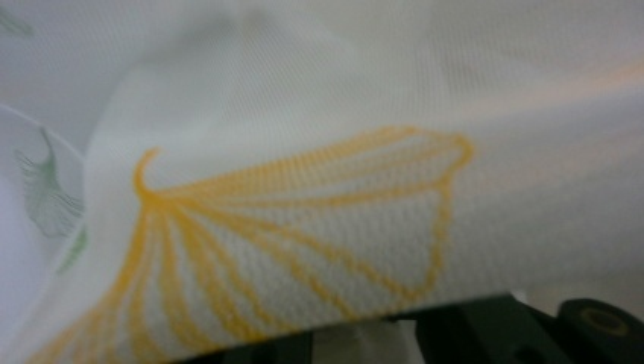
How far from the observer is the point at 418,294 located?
6.8 cm

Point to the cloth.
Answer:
(304, 220)

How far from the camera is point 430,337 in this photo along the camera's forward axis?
0.07 m
